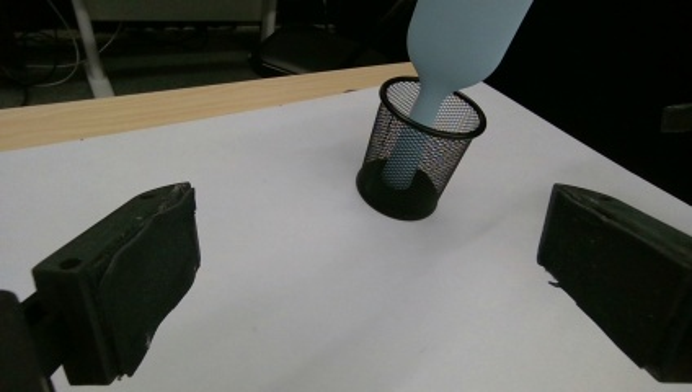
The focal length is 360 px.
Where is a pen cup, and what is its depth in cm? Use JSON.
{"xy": [410, 144], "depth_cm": 27.4}
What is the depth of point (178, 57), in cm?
176.3
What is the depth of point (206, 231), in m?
0.269
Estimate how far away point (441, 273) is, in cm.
29.1
